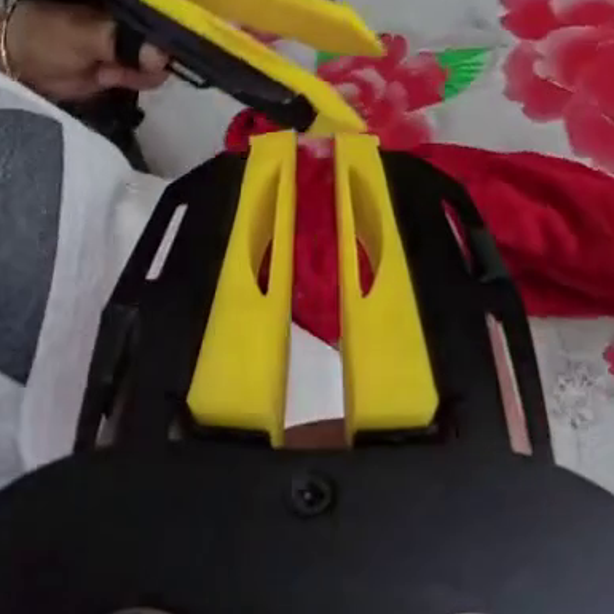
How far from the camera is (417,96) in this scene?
406 mm

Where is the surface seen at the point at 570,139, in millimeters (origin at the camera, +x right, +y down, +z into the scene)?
(226, -124, 322)

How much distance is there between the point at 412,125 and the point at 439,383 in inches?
15.43

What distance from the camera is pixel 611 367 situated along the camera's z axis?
29.6cm

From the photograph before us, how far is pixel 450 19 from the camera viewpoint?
0.39m

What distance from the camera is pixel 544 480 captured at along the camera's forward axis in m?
0.06

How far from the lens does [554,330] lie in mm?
320

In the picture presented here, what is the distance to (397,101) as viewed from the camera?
1.368ft

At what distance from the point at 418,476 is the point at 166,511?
31 millimetres

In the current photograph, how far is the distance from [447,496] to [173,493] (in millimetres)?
33

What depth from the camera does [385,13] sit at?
1.443 ft

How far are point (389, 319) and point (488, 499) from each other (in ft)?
0.11

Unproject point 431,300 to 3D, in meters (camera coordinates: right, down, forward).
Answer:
(0.022, 0.000, 0.078)

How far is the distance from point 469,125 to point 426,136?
43 millimetres

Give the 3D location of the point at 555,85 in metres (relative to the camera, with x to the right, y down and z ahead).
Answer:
(0.230, -0.181, 0.331)

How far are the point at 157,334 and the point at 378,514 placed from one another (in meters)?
0.04

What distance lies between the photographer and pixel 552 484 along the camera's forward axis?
0.179 feet

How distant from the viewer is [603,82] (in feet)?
1.00
